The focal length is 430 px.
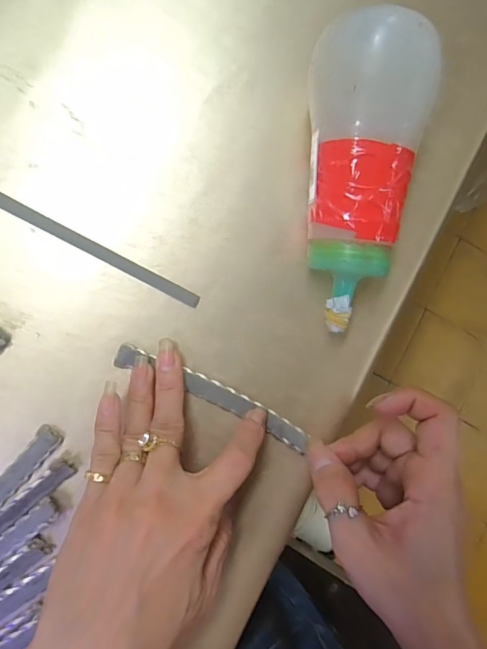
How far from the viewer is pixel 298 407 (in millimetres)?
261

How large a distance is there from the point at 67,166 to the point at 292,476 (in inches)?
8.81

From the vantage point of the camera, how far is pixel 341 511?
0.216 meters

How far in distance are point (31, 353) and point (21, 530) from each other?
0.098 metres

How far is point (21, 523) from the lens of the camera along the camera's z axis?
0.240 metres

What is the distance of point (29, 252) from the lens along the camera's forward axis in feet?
0.803

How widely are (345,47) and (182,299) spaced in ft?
0.509

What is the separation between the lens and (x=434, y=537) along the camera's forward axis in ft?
0.666

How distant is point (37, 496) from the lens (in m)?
0.240

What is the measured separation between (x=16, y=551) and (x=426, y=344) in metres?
1.012

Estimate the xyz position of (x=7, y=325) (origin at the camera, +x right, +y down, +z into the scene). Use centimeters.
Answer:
(-13.2, 0.1, 24.3)

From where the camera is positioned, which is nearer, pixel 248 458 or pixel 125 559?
pixel 125 559

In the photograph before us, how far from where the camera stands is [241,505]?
25.7 centimetres

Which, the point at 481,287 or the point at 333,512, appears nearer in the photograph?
the point at 333,512

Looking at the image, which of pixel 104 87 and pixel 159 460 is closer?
pixel 159 460

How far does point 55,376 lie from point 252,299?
4.82 inches

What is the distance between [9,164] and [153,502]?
0.199m

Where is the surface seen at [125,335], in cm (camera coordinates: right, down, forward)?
(-6.9, 0.6, 25.3)

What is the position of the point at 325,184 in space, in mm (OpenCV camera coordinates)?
(42, -72, 222)

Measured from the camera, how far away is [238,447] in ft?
0.725

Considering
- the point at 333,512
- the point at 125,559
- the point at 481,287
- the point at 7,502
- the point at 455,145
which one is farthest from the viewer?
the point at 481,287

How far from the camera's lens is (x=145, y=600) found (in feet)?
0.618

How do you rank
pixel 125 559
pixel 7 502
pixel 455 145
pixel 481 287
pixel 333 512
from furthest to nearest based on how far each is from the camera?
pixel 481 287 > pixel 455 145 > pixel 7 502 > pixel 333 512 > pixel 125 559
